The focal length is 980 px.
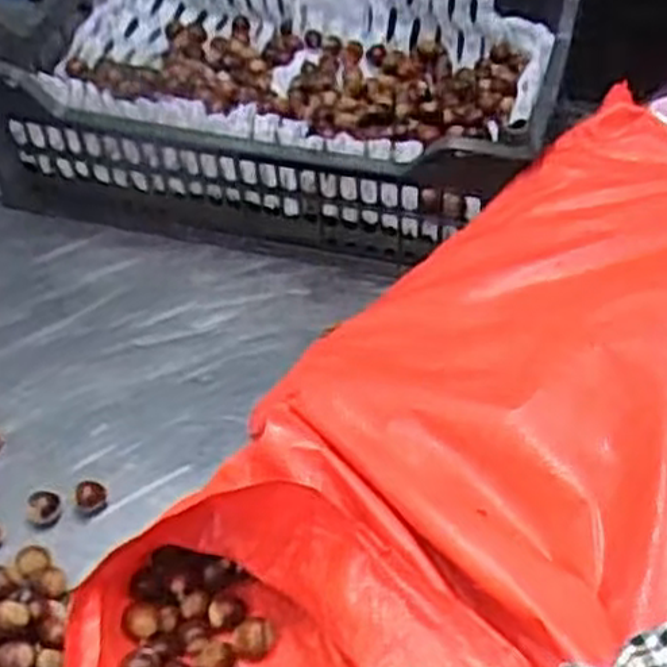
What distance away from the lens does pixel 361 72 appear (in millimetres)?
937

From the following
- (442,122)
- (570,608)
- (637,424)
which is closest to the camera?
(570,608)

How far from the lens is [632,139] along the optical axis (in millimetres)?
742

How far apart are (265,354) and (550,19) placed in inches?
17.41

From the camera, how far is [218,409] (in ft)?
2.510

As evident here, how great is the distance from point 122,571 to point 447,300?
27.8cm

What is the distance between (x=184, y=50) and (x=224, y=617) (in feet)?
1.915

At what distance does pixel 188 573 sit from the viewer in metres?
0.636

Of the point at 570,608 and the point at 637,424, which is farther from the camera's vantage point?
the point at 637,424

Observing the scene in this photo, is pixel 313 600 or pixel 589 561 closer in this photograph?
pixel 589 561

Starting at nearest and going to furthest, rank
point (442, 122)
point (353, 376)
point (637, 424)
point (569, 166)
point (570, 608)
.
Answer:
point (570, 608) → point (637, 424) → point (353, 376) → point (569, 166) → point (442, 122)

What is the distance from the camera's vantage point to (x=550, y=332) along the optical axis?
2.049 feet

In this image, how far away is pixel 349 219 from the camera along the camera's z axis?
2.754 ft

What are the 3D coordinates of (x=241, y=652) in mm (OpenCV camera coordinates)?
(-56, 197, 609)

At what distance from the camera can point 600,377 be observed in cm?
59.7

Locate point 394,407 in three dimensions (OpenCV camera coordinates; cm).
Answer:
(3.9, 4.7, 61.8)

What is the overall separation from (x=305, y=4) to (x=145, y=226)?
0.283m

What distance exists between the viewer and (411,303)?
702 millimetres

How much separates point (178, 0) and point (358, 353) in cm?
52.3

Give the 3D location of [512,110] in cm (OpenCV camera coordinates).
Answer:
(16.8, -21.0, 90.4)

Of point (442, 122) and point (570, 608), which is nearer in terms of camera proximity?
point (570, 608)

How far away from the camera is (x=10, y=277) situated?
2.840ft

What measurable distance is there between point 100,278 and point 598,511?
494 mm
